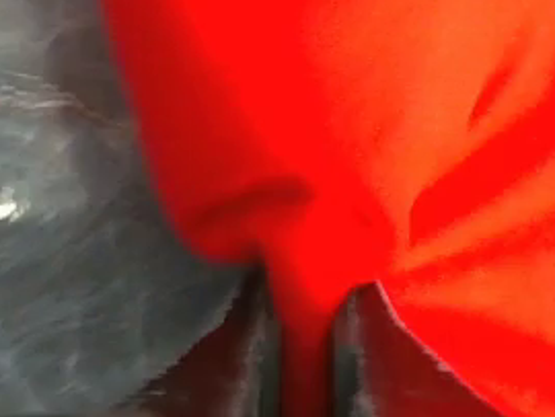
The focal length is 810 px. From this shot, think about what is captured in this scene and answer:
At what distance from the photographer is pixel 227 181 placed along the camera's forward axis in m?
0.143

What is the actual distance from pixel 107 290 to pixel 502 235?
8.8 cm

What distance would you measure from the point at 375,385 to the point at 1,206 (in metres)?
0.067

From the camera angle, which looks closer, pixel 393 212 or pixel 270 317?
pixel 270 317

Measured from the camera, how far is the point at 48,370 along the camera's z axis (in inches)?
5.24

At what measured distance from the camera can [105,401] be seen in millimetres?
84

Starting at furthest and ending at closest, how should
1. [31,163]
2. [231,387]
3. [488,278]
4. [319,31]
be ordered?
[488,278] > [319,31] > [31,163] > [231,387]

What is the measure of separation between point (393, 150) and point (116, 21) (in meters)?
0.061

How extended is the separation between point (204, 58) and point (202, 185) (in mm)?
22

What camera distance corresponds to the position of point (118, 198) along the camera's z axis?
0.448 ft

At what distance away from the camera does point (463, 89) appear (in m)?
0.171

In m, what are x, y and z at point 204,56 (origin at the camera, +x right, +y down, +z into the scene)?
(-0.012, -0.026, 0.138)

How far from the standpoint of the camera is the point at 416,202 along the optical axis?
0.165 metres

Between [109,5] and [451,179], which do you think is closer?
[109,5]

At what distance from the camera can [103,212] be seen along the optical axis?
0.444 feet

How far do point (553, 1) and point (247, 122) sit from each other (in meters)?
0.090

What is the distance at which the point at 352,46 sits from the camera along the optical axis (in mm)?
154

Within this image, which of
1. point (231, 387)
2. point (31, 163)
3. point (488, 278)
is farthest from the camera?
point (488, 278)

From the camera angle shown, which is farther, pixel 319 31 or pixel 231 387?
pixel 319 31

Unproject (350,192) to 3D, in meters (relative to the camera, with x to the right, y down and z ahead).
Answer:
(0.014, -0.003, 0.155)

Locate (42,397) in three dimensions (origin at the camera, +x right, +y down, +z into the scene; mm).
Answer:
(-38, 30, 133)

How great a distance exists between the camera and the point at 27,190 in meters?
0.127
